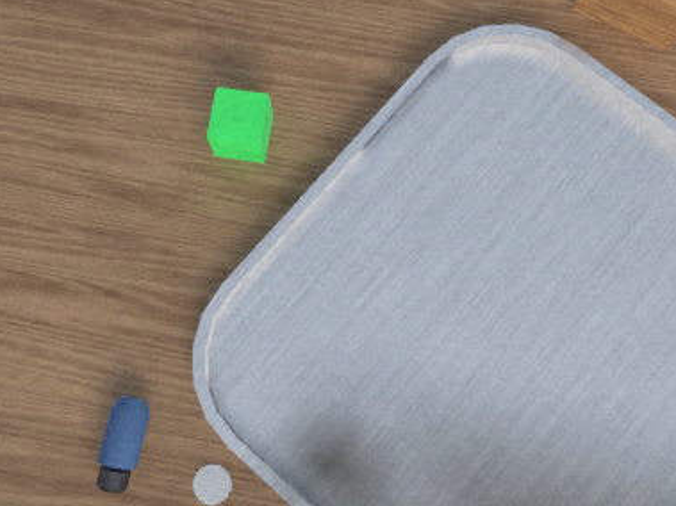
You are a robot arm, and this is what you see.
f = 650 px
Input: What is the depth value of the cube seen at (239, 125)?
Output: 14.9 inches
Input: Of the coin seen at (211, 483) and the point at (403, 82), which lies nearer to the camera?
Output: The coin seen at (211, 483)
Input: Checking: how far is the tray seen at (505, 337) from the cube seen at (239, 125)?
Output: 7.8 inches
